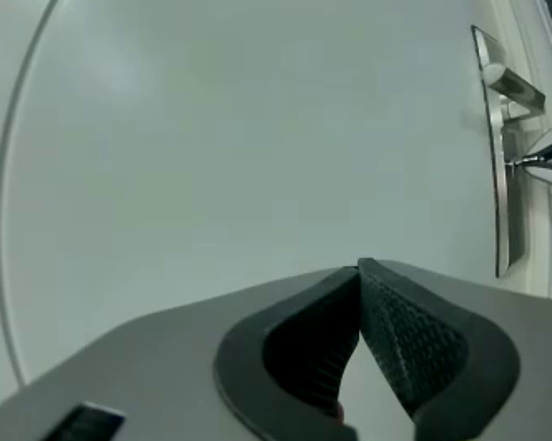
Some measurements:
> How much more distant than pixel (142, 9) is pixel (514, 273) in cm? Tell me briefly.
I'd say 10.3 centimeters.
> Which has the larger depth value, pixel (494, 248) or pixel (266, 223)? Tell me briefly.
That would be pixel (494, 248).
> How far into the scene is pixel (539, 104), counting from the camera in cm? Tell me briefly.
Depth: 14.9 centimeters.
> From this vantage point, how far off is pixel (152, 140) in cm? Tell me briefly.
Close to 14.8 centimeters.
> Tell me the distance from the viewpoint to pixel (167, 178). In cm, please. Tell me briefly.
Maybe 15.2 centimeters.
